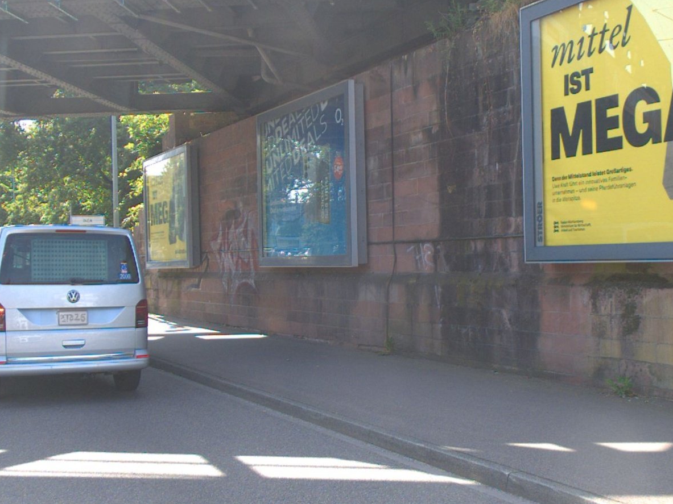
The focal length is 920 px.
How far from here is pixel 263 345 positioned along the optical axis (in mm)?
15973

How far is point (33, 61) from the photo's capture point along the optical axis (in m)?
18.4

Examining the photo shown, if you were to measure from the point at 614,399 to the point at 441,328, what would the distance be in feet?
11.9

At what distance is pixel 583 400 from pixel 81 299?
5376 millimetres

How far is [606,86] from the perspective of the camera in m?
9.43

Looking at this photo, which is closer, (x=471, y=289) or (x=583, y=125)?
(x=583, y=125)

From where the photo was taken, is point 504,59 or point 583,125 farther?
point 504,59

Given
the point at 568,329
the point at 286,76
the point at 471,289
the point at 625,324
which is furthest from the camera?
the point at 286,76

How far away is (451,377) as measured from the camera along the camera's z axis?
11167 mm

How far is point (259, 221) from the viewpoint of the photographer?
17422 mm

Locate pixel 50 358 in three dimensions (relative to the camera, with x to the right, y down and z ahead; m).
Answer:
(-3.03, 1.08, 9.85)

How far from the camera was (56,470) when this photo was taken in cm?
698

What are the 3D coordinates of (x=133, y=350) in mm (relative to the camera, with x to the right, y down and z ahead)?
(-2253, 1044, 10289)

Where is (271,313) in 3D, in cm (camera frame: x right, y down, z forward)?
(-124, 112, 1753)

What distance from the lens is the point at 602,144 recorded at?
9465 mm

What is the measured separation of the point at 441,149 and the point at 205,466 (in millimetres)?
6623

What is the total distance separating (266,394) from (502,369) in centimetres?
303

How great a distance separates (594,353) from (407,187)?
14.3 ft

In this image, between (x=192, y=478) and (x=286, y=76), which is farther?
(x=286, y=76)

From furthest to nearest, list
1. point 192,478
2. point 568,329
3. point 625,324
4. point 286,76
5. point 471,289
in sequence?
point 286,76 > point 471,289 > point 568,329 > point 625,324 > point 192,478

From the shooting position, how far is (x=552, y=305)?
10.5 meters

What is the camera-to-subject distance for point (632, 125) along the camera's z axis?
29.9ft

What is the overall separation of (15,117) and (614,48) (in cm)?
1806
